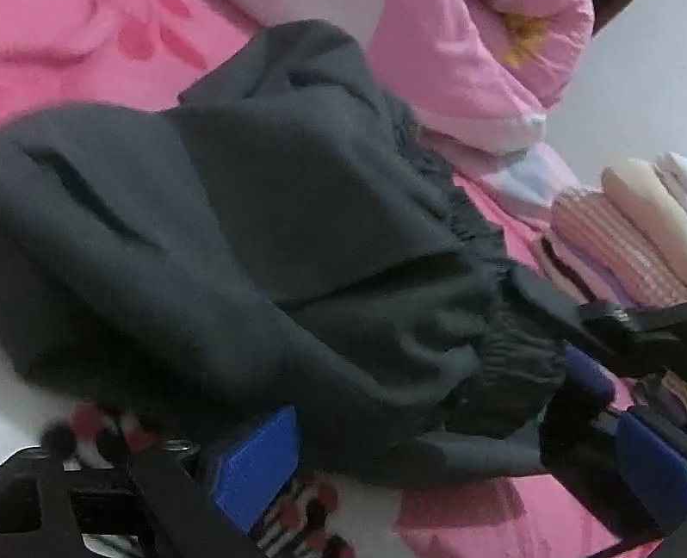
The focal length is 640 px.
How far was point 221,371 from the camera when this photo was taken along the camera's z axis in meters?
0.14

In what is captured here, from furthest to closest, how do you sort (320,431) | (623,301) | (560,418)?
(623,301), (560,418), (320,431)

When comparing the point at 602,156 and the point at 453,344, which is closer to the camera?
the point at 453,344

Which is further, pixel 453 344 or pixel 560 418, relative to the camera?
pixel 560 418

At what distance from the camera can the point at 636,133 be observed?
180.9 centimetres

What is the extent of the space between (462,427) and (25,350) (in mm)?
120

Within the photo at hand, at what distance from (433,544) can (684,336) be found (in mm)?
133

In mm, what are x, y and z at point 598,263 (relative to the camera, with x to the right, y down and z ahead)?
(318, -20, 765)

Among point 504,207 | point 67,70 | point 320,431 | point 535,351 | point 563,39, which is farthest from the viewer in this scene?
point 504,207

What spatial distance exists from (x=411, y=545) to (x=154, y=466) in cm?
16.8

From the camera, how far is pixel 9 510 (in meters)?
0.08

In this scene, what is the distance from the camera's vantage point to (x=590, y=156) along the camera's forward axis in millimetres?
1913

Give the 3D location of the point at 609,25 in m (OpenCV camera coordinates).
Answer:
(0.929, -0.918, 2.049)

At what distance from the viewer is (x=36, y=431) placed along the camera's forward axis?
0.475 feet

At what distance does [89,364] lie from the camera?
0.16 m

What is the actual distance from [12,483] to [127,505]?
0.062ft

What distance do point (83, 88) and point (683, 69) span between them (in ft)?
6.52

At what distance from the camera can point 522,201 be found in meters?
0.92

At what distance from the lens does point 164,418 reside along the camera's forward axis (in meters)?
0.17

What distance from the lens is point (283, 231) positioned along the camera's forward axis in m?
0.16

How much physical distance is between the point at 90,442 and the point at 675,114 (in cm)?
197.3

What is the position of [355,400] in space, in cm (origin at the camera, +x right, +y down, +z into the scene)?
(0.3, 2.9, 15.2)

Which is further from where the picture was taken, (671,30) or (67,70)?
(671,30)
